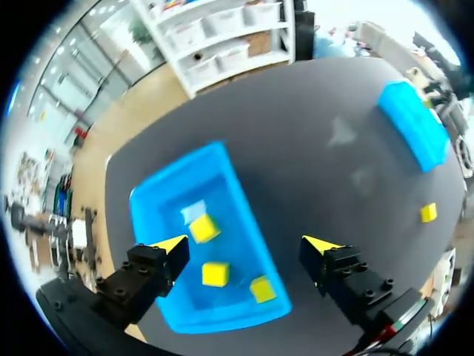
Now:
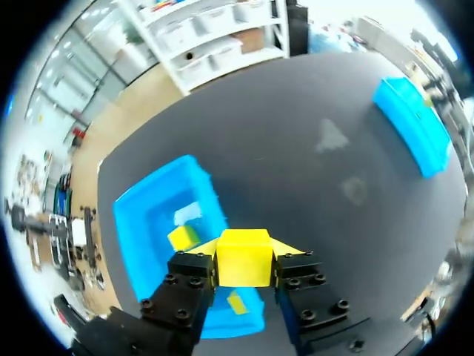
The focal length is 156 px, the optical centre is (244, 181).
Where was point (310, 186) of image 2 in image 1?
[324, 178]
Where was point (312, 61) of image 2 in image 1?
[321, 64]
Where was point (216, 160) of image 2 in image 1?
[236, 153]
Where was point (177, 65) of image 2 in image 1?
[184, 66]
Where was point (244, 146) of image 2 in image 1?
[262, 141]
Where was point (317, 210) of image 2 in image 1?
[330, 199]
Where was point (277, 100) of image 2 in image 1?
[290, 100]
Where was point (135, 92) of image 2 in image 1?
[139, 92]
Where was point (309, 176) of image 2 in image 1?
[323, 169]
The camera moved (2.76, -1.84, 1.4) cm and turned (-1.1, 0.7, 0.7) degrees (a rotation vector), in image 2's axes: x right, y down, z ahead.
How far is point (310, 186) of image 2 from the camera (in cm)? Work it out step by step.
In image 1: (324, 178)
Lens distortion: too large to triangulate
Depth by eye ≈ 21.4 cm
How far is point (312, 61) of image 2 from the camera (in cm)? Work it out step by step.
In image 1: (321, 64)
Lens distortion: too large to triangulate
Depth by eye ≈ 29.5 cm
